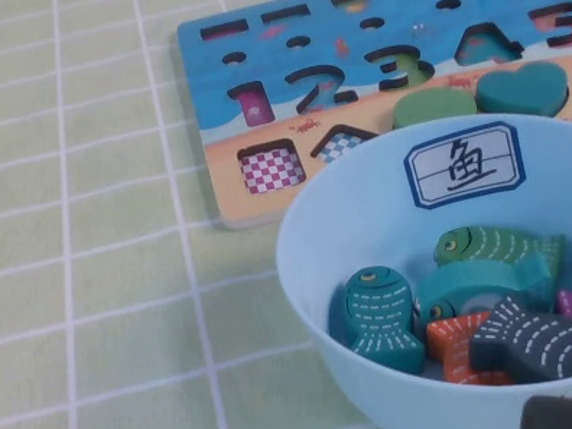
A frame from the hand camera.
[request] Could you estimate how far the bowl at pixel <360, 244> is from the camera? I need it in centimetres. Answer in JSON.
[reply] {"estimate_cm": 30.6}
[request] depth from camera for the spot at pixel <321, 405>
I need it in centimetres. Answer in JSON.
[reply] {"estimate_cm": 26.8}
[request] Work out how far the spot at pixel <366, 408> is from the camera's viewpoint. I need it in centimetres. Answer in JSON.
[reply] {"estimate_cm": 25.0}
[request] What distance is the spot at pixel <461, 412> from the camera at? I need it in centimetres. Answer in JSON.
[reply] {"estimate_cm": 22.1}
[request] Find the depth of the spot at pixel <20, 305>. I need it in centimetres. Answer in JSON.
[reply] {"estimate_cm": 32.0}
